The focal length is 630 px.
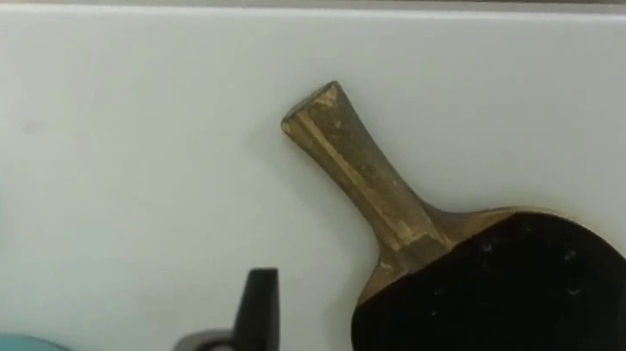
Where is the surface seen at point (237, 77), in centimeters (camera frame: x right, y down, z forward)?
(-3.5, -4.5, 30.0)

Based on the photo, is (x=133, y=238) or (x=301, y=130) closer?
(x=301, y=130)

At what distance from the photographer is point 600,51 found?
0.273 meters

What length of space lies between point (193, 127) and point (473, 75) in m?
0.135

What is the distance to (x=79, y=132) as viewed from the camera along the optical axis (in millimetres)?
323

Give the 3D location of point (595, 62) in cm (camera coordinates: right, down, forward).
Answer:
(12.3, -4.9, 27.6)

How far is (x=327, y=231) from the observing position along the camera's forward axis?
32.5 centimetres

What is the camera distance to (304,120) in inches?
11.15

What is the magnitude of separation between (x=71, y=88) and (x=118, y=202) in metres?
0.062

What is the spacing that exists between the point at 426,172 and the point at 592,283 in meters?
0.101

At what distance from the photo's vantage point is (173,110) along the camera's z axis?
1.020ft

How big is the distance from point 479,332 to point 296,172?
0.129 meters

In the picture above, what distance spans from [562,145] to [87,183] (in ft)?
0.782

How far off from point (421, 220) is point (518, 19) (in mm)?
98

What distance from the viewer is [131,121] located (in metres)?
0.317

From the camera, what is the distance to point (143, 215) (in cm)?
33.7

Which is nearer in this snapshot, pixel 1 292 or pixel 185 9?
pixel 185 9

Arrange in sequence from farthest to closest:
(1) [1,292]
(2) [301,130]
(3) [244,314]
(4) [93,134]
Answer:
1. (1) [1,292]
2. (4) [93,134]
3. (2) [301,130]
4. (3) [244,314]

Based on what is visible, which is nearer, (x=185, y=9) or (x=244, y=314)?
(x=244, y=314)

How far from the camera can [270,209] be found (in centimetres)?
32.4

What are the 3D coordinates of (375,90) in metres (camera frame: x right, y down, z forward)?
(0.029, -0.039, 0.293)

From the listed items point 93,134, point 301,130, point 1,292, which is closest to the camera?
point 301,130

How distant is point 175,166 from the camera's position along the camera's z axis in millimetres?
323
